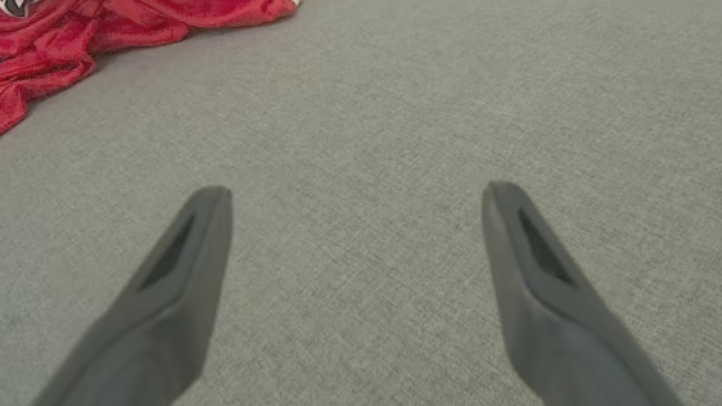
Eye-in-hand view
What's the as-the-crow-flies distance from the point at (185, 7) to the point at (275, 150)?
1) 15.7 cm 2) 22.5 cm 3) 46.5 cm 4) 32.4 cm

1) 15.7 cm

how far is the point at (365, 14) from the point at (645, 301) in real life
1) 13.9 cm 2) 7.8 cm 3) 44.4 cm 4) 24.9 cm

4) 24.9 cm

How far off is the point at (229, 131) from whoever took this picture?
1) 20.9 cm 2) 30.9 cm 3) 45.6 cm

2) 30.9 cm

The point at (275, 150): less than 41 cm from camera?
1) Yes 2) No

1) Yes

What's the range from the camera to the point at (185, 7)?
1) 38.8 cm 2) 19.8 cm 3) 10.2 cm

1) 38.8 cm

Can you estimate how far the point at (673, 153) is from the point at (53, 346)?
1) 56.0 cm 2) 16.4 cm 3) 24.7 cm 4) 37.1 cm

3) 24.7 cm

The point at (365, 14) — depth?
1) 19.3 cm 2) 37.4 cm

2) 37.4 cm

Does the camera see the point at (645, 301) from a shorter distance than the point at (673, 153)?
1) No 2) Yes

2) Yes

